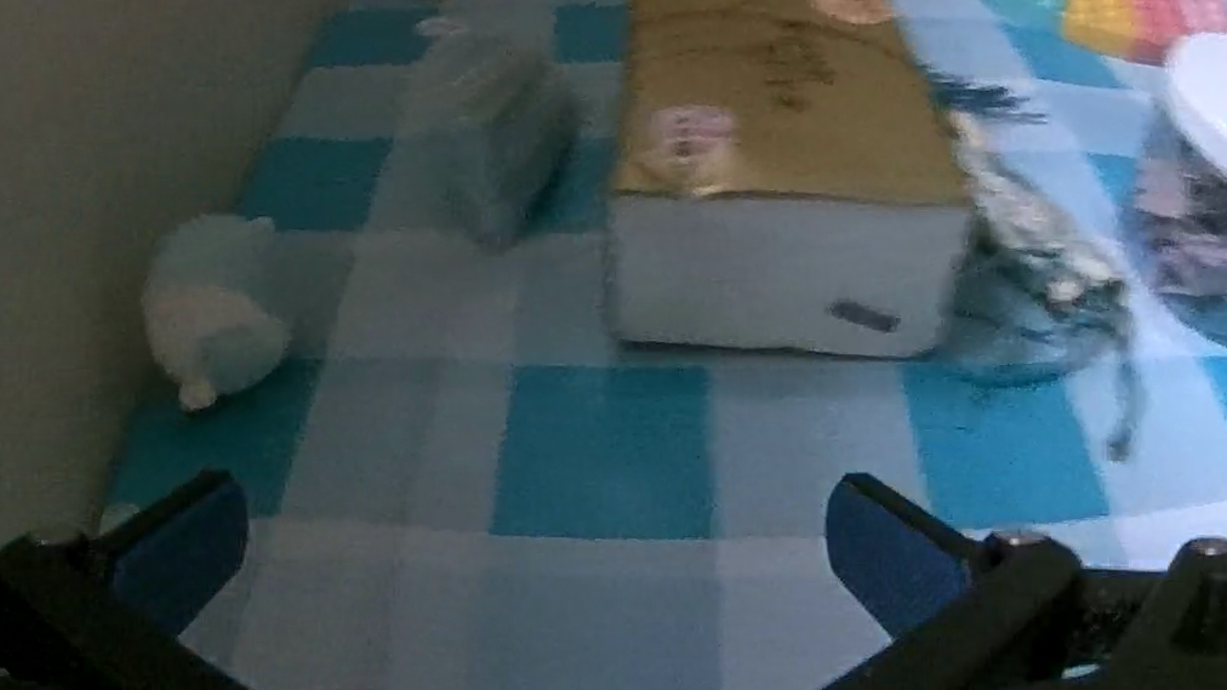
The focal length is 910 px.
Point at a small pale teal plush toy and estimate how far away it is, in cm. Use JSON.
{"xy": [213, 324], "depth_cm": 22.2}
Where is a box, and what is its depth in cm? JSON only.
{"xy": [786, 204], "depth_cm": 21.1}
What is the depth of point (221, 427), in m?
0.238
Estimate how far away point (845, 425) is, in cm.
22.8
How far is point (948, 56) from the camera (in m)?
0.371
